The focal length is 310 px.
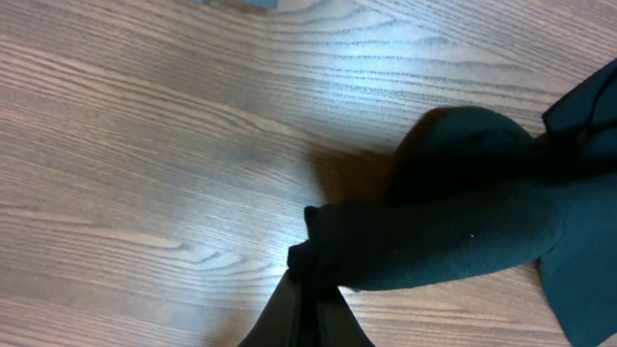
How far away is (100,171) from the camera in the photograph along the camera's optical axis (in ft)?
1.046

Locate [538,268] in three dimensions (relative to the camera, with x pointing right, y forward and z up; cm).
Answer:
(28.5, 38.7, -11.7)

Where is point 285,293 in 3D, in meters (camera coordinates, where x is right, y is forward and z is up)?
(-0.006, 0.075, -0.029)

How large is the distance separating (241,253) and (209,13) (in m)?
0.248

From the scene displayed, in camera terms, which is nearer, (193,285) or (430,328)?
(193,285)

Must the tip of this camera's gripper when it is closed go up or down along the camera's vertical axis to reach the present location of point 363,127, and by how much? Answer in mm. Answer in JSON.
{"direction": "up", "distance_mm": 81}

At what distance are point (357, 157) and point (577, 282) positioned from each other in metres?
0.329

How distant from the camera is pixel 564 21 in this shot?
29.7cm

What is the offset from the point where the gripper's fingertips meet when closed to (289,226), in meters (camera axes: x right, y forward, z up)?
(-0.022, 0.255, -0.025)

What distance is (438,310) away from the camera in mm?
400

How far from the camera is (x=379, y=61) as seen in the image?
30.0 cm

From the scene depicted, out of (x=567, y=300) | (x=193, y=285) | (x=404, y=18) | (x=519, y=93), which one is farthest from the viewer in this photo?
(x=567, y=300)

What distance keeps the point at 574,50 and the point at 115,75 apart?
0.444 metres

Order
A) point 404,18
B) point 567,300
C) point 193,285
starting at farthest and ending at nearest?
point 567,300 → point 193,285 → point 404,18

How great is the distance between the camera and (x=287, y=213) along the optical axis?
1.130ft

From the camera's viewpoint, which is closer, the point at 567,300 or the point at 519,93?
the point at 519,93

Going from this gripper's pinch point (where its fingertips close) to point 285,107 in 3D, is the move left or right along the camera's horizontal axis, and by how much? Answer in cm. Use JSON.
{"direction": "left", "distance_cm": 2.3}

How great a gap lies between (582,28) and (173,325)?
55.0 centimetres

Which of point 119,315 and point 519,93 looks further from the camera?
point 119,315

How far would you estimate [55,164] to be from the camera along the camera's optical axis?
1.031 feet

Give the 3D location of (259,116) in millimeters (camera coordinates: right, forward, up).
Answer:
(-50, 310, 58)

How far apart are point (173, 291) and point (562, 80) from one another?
483mm

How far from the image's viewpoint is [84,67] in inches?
11.32

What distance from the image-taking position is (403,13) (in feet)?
0.944

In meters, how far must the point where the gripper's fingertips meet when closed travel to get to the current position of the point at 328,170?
0.240

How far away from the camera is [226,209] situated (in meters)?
0.339

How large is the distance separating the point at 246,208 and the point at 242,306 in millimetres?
130
